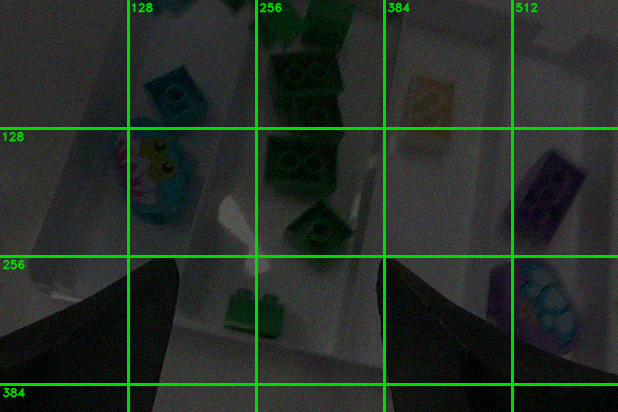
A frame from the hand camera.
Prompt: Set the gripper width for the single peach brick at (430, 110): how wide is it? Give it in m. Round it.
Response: 0.04 m

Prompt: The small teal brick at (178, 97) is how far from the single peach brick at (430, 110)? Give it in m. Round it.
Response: 0.17 m

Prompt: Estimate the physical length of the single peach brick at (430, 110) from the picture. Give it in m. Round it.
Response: 0.05 m

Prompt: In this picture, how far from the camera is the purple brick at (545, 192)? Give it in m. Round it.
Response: 0.36 m

